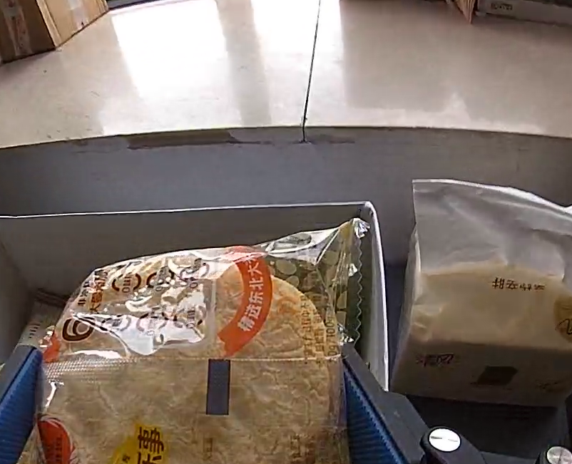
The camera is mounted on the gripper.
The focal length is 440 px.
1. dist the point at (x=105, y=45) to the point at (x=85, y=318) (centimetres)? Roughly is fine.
Approximately 56 cm.
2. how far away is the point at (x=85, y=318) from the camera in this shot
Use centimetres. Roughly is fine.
Approximately 10 cm.
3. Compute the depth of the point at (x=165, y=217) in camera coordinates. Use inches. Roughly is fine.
Approximately 11 in.
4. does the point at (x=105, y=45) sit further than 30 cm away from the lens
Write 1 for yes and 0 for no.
1
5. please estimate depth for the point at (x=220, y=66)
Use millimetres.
Approximately 413 mm.
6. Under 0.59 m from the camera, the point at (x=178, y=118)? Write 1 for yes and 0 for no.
1
